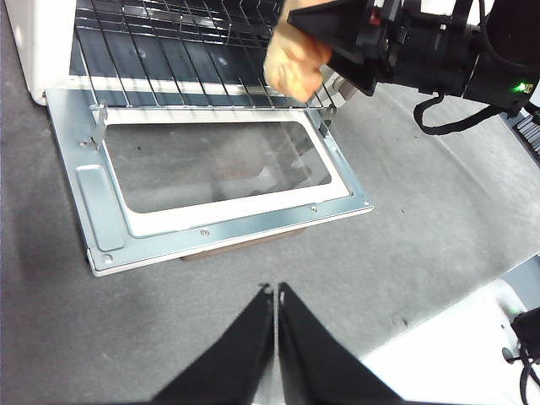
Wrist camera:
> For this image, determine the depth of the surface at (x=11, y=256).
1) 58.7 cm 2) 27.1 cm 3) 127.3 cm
2
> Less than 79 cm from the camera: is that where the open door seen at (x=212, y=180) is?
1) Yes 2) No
1
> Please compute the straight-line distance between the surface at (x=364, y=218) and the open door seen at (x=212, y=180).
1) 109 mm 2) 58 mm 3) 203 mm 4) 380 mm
3
